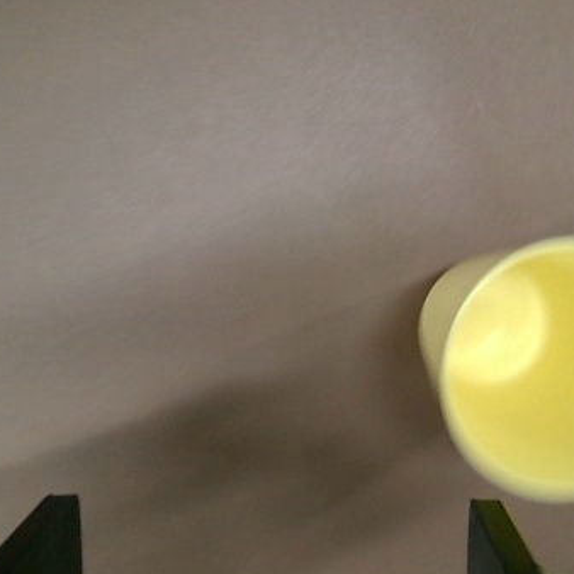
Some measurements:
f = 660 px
Along the gripper's own axes, the cup is offset from the fingertips by 10.6 centimetres to the right, 2.2 centimetres up and 10.4 centimetres forward.
